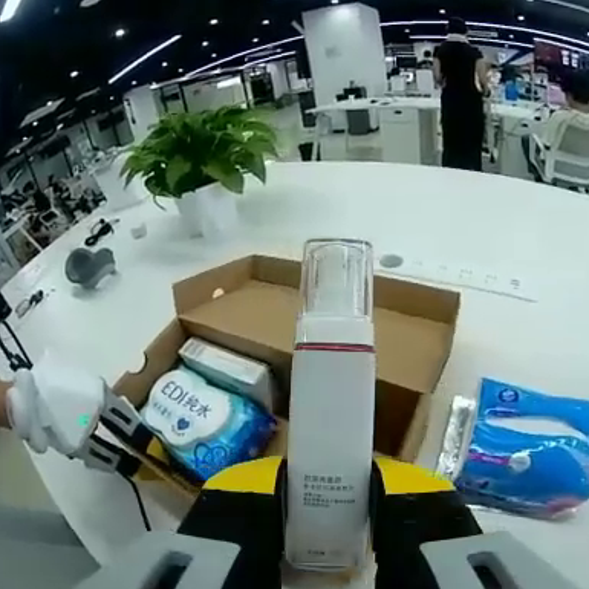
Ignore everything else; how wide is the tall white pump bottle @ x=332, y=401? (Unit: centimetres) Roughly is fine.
About 3 cm.
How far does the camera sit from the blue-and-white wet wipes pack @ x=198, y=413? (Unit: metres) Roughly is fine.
Estimated at 0.28 m.
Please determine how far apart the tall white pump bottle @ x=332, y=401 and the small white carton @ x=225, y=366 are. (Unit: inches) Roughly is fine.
About 10 in, straight-line.
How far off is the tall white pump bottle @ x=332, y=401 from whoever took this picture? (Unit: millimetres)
The tall white pump bottle @ x=332, y=401 sits about 100 mm away.
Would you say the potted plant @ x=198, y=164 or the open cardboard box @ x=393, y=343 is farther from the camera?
I'd go with the potted plant.
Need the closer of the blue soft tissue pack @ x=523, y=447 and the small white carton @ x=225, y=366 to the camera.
Going with the blue soft tissue pack.
